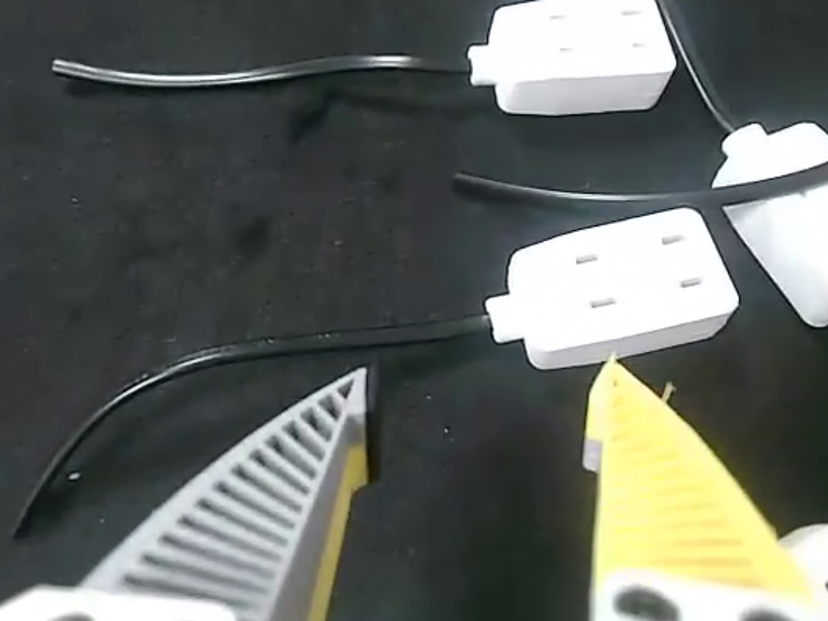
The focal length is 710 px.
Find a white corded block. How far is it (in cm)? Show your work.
Position in the image: (559, 55)
Edge pixels: (472, 61), (672, 50)
Span in pixels = √((672 - 472)² + (61 - 50)²) = 200 px
Physical span ≈ 5.7 cm
Distance = focal length × physical span / span in pixels = 710 × 5.7 / 200 = 20.2 cm
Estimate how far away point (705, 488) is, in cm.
9.5
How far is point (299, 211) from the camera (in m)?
0.204
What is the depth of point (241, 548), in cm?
8.4
